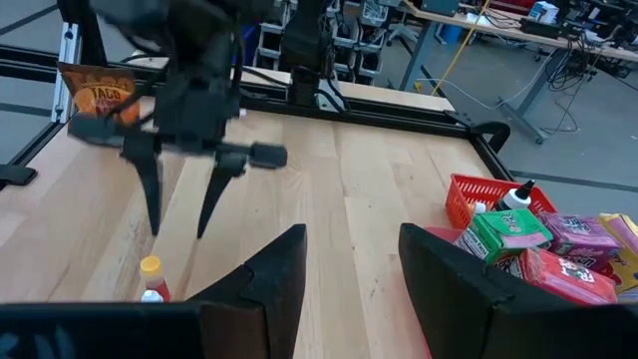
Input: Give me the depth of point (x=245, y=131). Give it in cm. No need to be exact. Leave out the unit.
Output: 55
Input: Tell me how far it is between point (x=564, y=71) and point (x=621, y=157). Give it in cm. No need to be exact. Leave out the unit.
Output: 93
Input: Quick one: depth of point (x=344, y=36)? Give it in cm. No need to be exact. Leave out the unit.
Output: 204
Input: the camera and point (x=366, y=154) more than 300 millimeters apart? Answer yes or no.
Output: Yes
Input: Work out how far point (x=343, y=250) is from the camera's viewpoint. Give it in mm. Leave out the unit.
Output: 405
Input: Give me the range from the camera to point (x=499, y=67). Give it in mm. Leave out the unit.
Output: 3838
